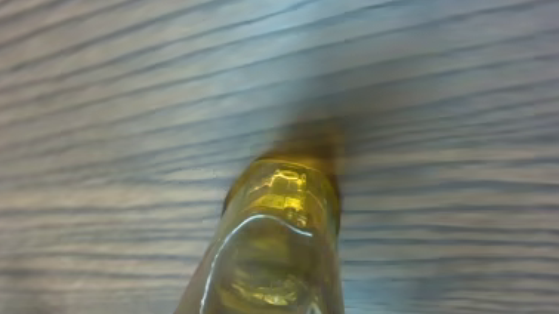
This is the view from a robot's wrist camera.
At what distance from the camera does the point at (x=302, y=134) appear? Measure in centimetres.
It's about 18.8 cm away.
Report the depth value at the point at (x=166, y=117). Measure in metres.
Somewhere near 0.194 m.
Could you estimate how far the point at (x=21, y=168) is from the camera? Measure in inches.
8.2 in.
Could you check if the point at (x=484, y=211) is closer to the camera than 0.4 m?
yep
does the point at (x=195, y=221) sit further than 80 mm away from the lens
yep
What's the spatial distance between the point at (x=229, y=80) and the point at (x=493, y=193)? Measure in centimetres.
My estimate is 10.8 cm.
